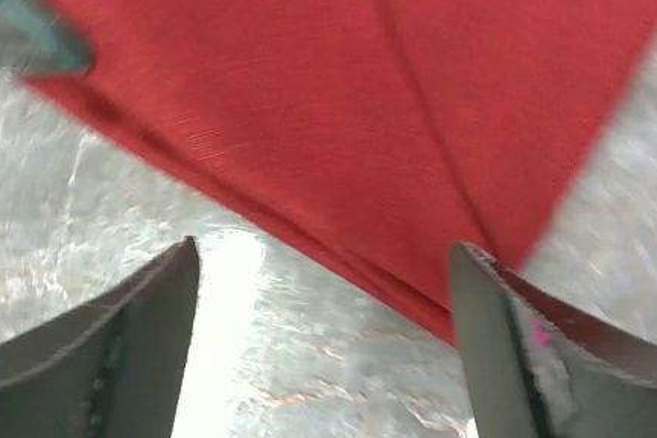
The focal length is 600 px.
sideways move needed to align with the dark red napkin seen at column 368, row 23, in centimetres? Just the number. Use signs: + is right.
1.8
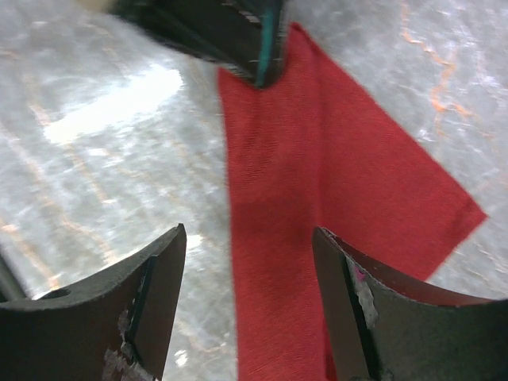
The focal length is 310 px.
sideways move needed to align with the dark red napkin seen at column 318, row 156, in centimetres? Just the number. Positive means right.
4.5
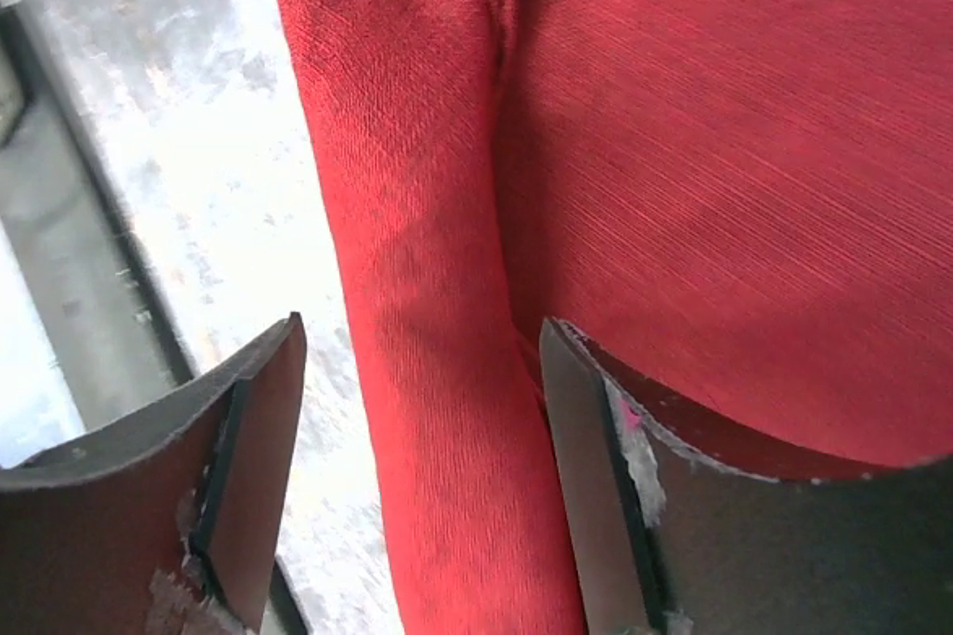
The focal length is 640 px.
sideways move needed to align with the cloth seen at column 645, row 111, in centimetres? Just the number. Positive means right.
5.4
